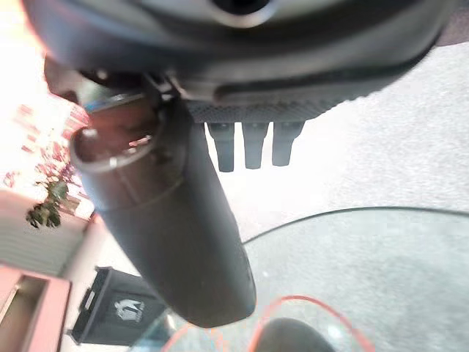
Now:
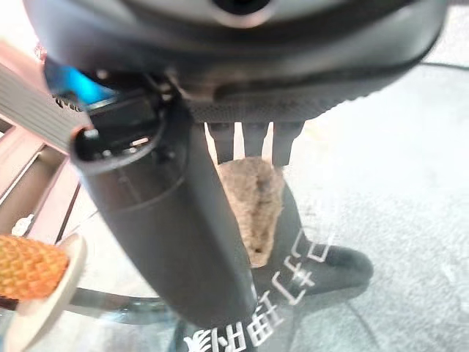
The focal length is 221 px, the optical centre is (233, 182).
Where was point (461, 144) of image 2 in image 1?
[465, 195]
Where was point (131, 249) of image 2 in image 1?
on the gripper
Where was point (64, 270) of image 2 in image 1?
out of view
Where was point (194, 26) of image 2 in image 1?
on the gripper
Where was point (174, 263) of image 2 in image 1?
on the gripper
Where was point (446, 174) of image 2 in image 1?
out of view
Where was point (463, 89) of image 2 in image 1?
[436, 137]
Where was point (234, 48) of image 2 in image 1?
on the gripper
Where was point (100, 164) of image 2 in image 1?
on the gripper
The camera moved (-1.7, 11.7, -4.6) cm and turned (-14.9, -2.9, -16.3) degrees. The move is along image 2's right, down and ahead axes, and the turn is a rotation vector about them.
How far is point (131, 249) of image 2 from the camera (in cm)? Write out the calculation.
In image 1: it moves with the camera, so can't triangulate
Estimated depth: about 6.5 cm
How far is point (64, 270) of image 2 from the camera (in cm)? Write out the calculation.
In image 1: out of view, so can't triangulate
Estimated depth: about 36.0 cm
